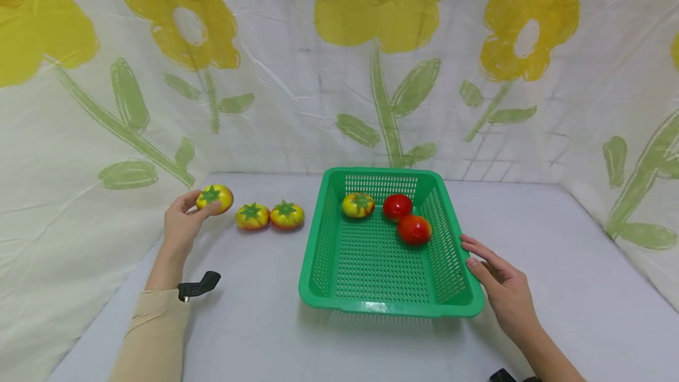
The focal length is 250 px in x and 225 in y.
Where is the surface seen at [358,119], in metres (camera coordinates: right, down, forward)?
(0.034, -0.186, 0.587)

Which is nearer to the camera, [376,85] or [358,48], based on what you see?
[358,48]

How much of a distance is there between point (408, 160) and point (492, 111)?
0.717 feet

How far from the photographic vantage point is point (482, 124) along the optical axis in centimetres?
57.1

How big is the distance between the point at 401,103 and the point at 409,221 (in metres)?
0.282

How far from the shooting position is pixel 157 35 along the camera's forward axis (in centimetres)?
46.2

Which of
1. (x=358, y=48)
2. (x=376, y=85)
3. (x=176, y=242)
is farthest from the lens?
(x=376, y=85)

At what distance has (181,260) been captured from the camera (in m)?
0.428

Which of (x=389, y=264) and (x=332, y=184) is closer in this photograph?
(x=389, y=264)

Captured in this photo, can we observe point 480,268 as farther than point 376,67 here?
No

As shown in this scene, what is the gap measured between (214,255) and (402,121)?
528mm

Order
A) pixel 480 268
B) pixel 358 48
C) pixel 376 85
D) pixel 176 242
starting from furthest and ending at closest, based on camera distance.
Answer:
pixel 376 85, pixel 358 48, pixel 176 242, pixel 480 268

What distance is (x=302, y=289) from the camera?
1.197 feet

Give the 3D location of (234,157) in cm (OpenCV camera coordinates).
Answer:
(-29.7, -10.2, 68.4)

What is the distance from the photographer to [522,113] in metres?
0.536

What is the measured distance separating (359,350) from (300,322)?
0.105 metres

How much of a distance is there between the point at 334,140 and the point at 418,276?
0.392 meters

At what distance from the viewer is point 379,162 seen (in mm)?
679

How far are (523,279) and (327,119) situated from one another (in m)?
0.496

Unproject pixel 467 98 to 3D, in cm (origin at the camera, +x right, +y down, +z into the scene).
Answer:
(26.3, -21.7, 53.1)

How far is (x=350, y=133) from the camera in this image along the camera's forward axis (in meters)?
0.618

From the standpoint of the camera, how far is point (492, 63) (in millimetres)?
470

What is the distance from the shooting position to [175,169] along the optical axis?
1.962 feet
